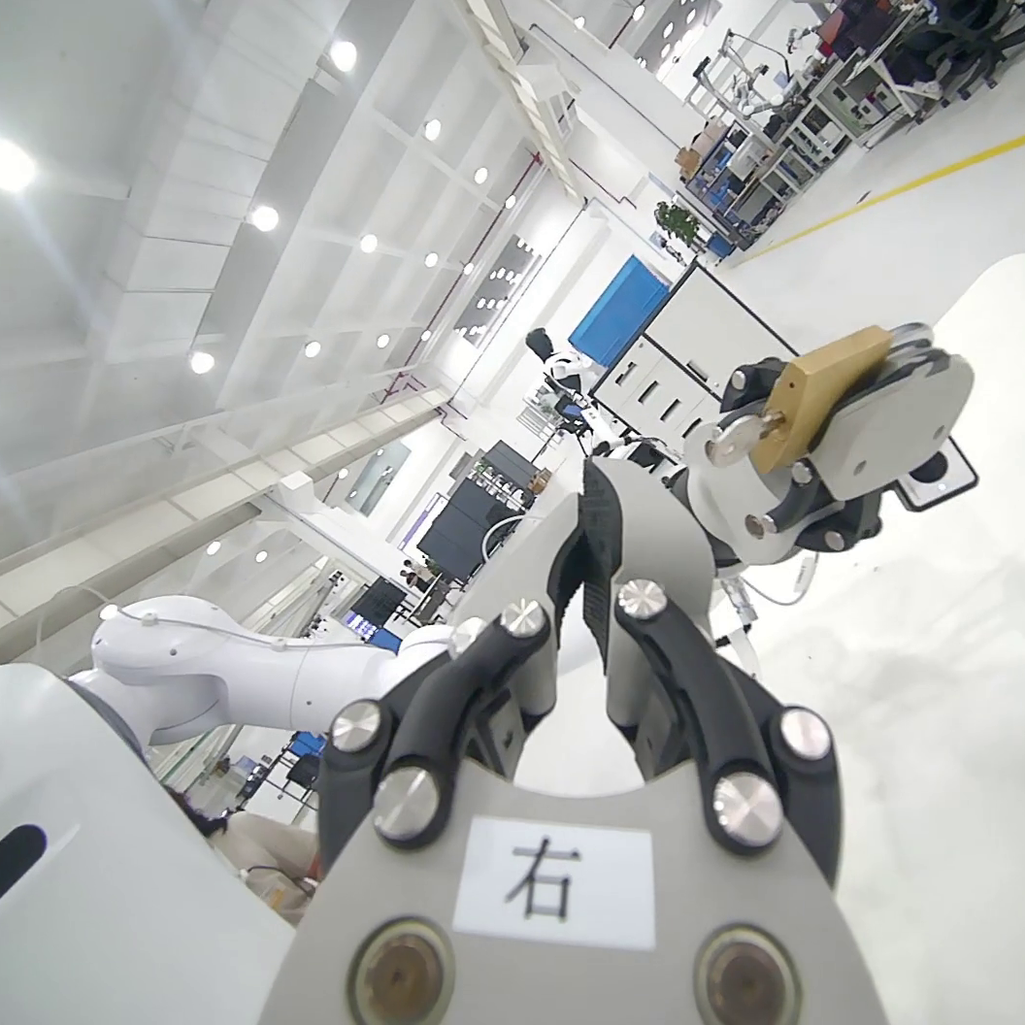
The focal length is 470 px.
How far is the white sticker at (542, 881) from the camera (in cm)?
5.9
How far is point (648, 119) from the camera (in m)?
4.735
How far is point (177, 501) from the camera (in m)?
3.844
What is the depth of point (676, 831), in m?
0.060
